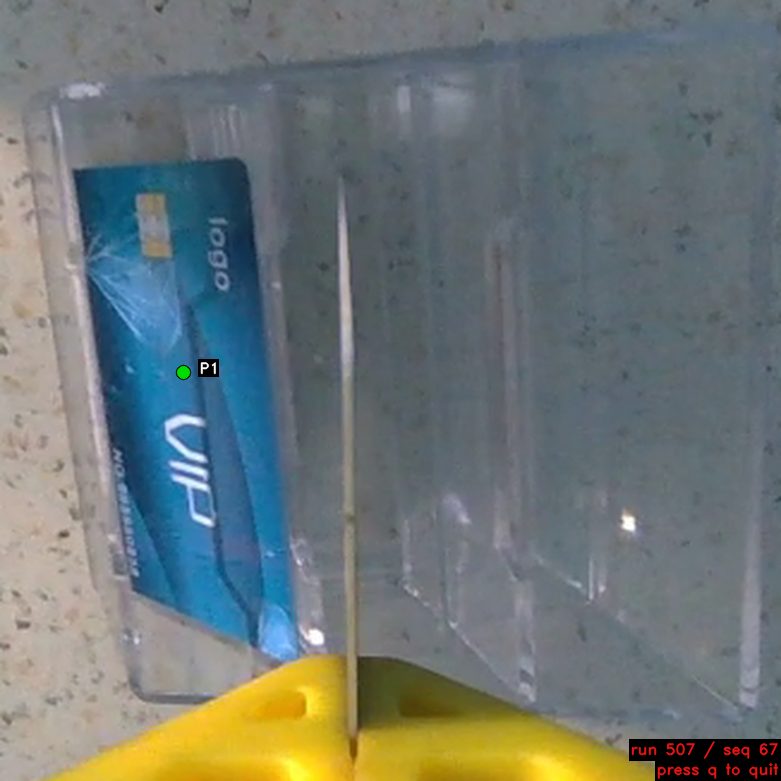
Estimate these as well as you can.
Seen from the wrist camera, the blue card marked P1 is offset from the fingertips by 1.1 in left.
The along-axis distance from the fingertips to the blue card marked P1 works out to 2.9 in.
